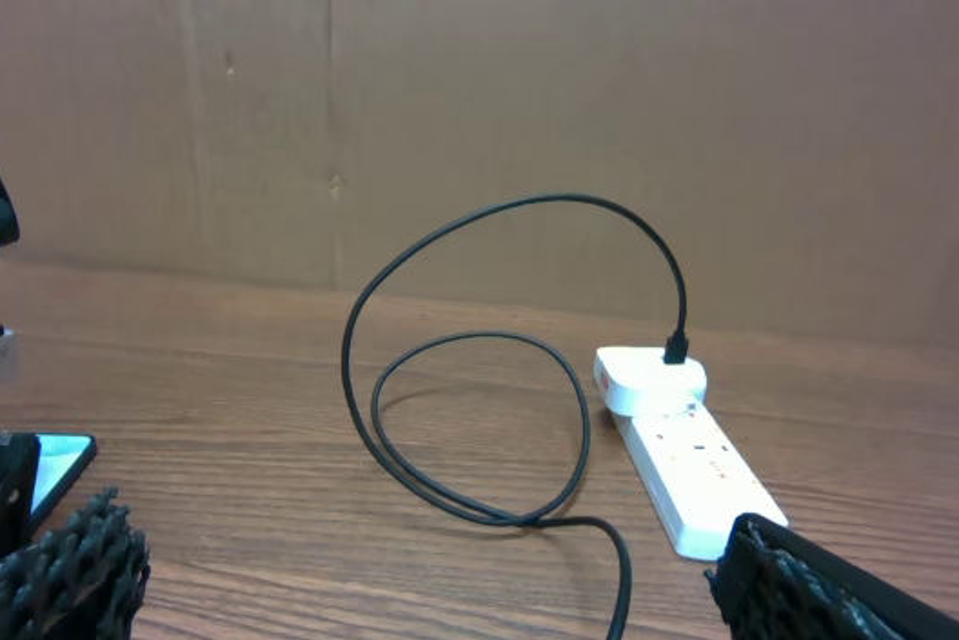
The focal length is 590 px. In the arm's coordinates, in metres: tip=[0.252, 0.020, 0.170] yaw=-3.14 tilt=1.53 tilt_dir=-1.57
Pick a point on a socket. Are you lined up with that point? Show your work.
Socket: pixel (691, 462)
Where the gripper would land if lowered vertically: below the image
Gap right in the image ≈ 0.162 m
Gap up in the image ≈ 0.220 m
Image right, in the arm's axes = (cos(yaw), sin(yaw)) = (cos(-3.14), sin(-3.14)) = (-1.000, -0.002)
Image up, in the arm's axes = (-sin(yaw), cos(yaw)) = (0.002, -1.000)
Move = gap right × image right + gap up × image up = 0.162 × (-1.000, -0.002) + 0.220 × (0.002, -1.000) = (-0.162, -0.220) m
Target = tip + move = (0.252, 0.020) + (-0.162, -0.220) = (0.090, -0.200) m
Length of the move = √((-0.162)² + (-0.220)²) = 0.273 m
Lined up (within 0.02 m)? 0.273 ≥ 0.02, so no
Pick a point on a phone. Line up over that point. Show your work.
Phone: pixel (60, 459)
Where the gripper would land if lowered vertically: below the image
Gap right in the image ≈ -0.226 m
Gap up in the image ≈ 0.213 m
Image right, in the arm's axes = (cos(yaw), sin(yaw)) = (cos(-3.14), sin(-3.14)) = (-1.000, -0.002)
Image up, in the arm's axes = (-sin(yaw), cos(yaw)) = (0.002, -1.000)
Move = gap right × image right + gap up × image up = -0.226 × (-1.000, -0.002) + 0.213 × (0.002, -1.000) = (0.226, -0.213) m
Target = tip + move = (0.252, 0.020) + (0.226, -0.213) = (0.478, -0.193) m
Length of the move = √(0.226² + (-0.213)²) = 0.311 m
Lined up to begin with (within 0.02 m)? 0.311 ≥ 0.02, so no
